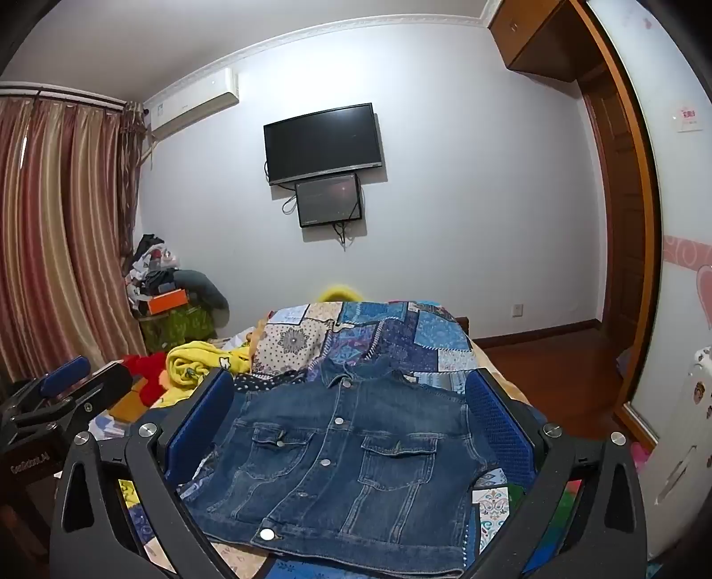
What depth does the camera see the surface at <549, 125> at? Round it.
Its depth is about 130 cm.
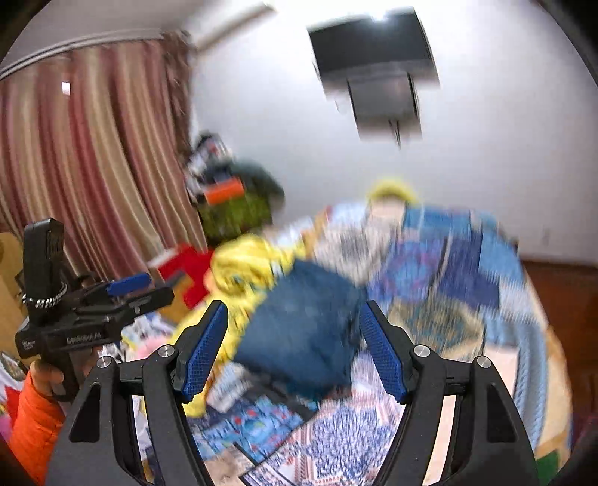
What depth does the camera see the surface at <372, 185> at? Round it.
Its depth is about 146 cm.
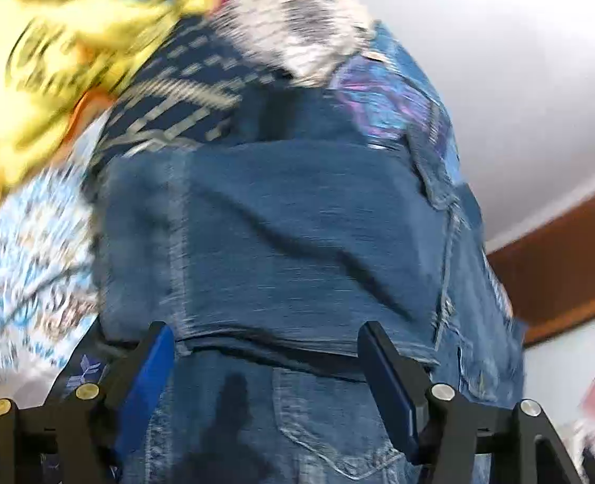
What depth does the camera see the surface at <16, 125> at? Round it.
Its depth is about 14 cm.
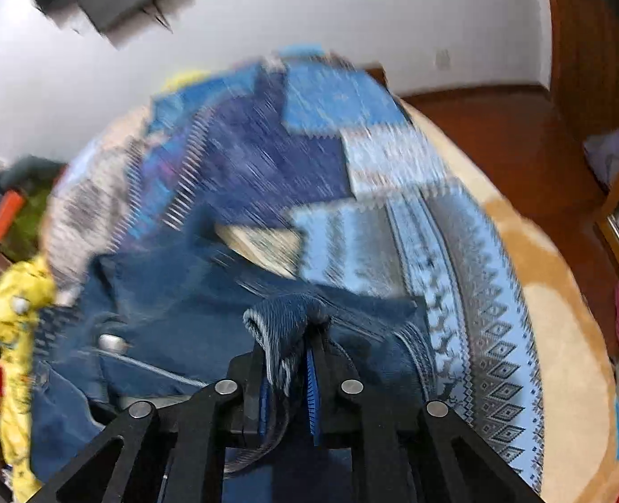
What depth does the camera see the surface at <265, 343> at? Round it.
Its depth is about 9 cm.
